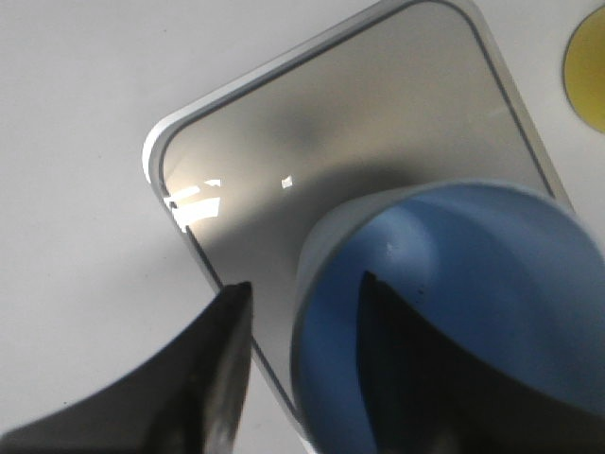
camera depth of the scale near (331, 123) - 0.18 metres
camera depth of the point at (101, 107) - 0.20 metres
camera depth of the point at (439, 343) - 0.09 metres
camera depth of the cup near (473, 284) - 0.17 metres
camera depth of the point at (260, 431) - 0.22 metres
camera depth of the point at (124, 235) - 0.20 metres
